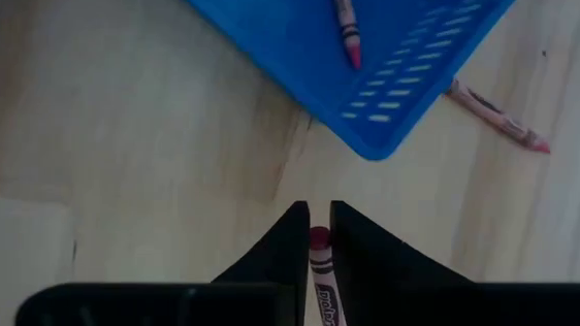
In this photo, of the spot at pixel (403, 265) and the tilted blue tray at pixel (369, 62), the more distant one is the tilted blue tray at pixel (369, 62).
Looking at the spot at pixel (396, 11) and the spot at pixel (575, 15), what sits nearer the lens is the spot at pixel (396, 11).
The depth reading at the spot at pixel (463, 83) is 19.2 cm.
